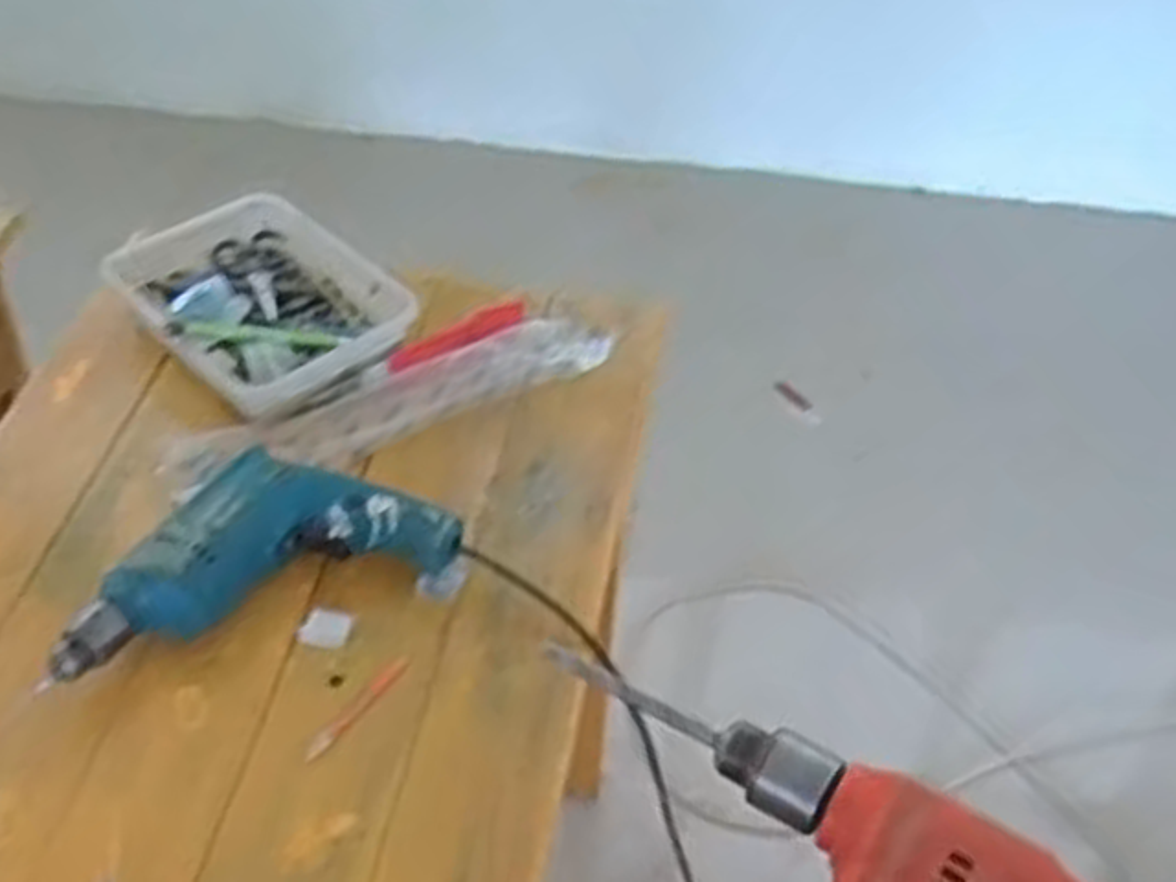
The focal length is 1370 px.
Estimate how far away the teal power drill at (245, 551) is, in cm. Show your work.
Opposite edges: (52, 647), (464, 526)
Actual span ≈ 28.5 cm
Apparent span = √((464 - 52)² + (647 - 526)²) = 429 px
Depth = focal length × actual span / apparent span = 1370 × 28.5 / 429 = 91.0 cm
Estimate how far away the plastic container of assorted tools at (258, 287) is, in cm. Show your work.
Opposite edges: (132, 236), (301, 405)
Actual span ≈ 19.1 cm
Apparent span = √((301 - 132)² + (405 - 236)²) = 239 px
Depth = focal length × actual span / apparent span = 1370 × 19.1 / 239 = 109.5 cm
